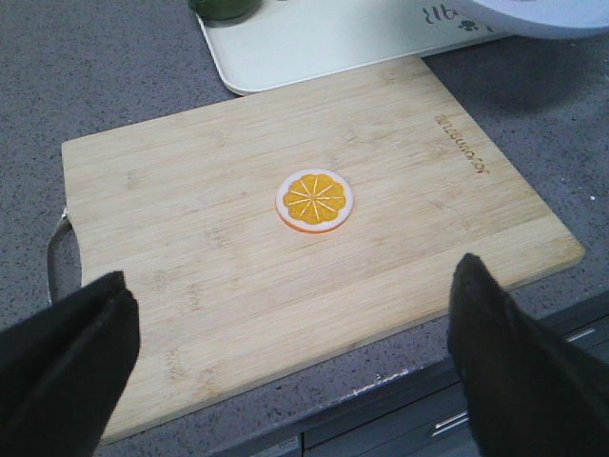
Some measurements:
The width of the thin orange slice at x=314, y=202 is 5.6 cm.
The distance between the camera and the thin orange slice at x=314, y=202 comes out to 34.3 cm.
